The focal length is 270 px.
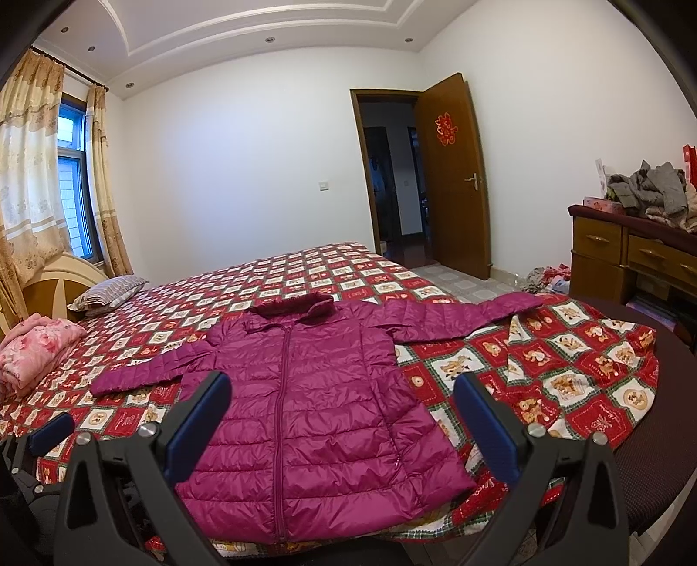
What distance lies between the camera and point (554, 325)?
416 millimetres

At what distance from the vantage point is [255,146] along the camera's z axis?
7.037 feet

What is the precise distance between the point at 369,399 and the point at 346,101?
2.79m

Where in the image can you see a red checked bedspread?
(580,383)

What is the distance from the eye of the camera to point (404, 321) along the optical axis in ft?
1.81

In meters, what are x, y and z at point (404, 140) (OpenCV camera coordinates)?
(1.061, -2.650, 3.907)

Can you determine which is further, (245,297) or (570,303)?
(245,297)

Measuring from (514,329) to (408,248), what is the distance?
147.95 inches

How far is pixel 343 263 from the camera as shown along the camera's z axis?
1.18 meters

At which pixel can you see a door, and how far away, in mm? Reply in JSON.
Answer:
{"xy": [453, 174], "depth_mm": 2277}

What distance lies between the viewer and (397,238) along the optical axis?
4407 mm

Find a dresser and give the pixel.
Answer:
(627, 257)

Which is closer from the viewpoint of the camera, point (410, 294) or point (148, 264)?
point (410, 294)

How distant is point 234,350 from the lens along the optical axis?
21.65 inches

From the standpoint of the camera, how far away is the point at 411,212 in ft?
14.33

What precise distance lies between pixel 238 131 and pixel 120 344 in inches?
87.20

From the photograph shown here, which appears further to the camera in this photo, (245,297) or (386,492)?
(245,297)

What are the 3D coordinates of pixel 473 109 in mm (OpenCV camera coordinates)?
(1191, -1692, 1747)

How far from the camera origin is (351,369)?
439 millimetres

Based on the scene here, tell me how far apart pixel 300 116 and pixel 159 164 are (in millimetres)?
1467
